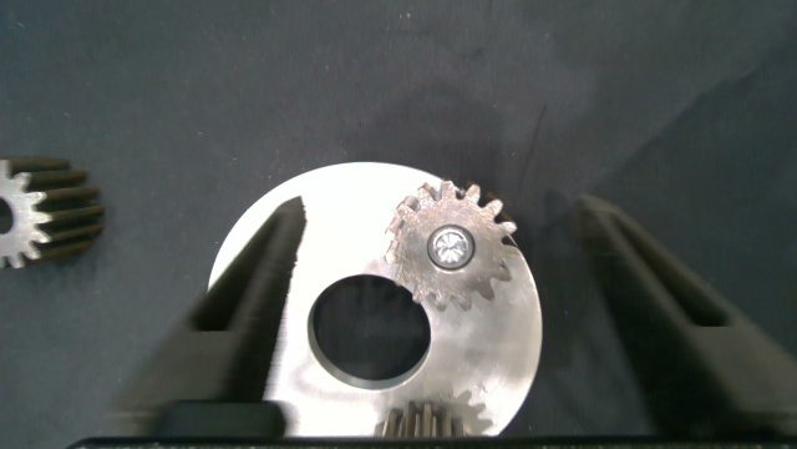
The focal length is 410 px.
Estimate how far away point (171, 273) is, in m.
0.174
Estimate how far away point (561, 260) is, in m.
0.159
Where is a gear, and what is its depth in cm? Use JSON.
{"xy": [446, 251], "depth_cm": 12.4}
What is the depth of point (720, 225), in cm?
15.1
